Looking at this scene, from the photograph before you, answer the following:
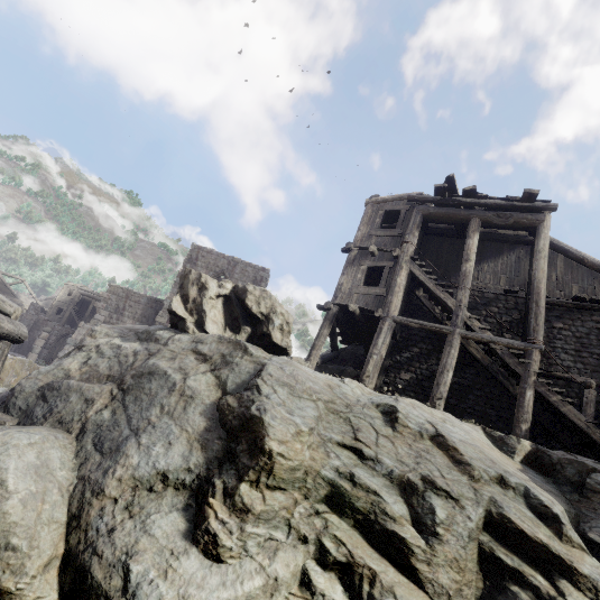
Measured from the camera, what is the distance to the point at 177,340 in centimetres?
994

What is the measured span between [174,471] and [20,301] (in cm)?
5293

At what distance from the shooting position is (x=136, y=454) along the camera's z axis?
6.93 metres

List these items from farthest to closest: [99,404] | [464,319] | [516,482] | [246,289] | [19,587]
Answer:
[464,319]
[246,289]
[99,404]
[516,482]
[19,587]

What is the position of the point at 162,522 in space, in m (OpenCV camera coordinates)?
(-2.32, 3.74, 5.92)

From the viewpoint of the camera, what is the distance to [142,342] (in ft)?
35.7

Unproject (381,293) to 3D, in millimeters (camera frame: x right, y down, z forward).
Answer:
(3179, -237, 14033)

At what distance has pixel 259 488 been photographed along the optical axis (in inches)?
237

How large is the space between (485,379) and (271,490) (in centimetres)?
1041

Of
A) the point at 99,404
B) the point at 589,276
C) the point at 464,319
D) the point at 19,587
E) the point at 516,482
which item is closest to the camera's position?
the point at 19,587

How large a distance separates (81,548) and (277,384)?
167 inches

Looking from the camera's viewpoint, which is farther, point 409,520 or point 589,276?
point 589,276

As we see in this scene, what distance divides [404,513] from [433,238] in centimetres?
1315

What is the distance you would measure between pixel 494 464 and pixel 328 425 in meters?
3.48

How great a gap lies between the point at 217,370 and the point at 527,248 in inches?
543

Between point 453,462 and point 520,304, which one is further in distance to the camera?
point 520,304

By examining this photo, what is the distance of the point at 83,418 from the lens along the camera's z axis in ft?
27.6

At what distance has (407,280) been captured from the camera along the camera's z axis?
49.2 ft

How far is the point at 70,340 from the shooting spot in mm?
23196

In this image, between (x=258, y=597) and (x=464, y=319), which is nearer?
(x=258, y=597)

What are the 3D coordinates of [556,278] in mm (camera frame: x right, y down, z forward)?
(10098, -813, 14296)

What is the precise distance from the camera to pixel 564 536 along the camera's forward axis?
6229 millimetres

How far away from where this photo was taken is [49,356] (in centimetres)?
3934
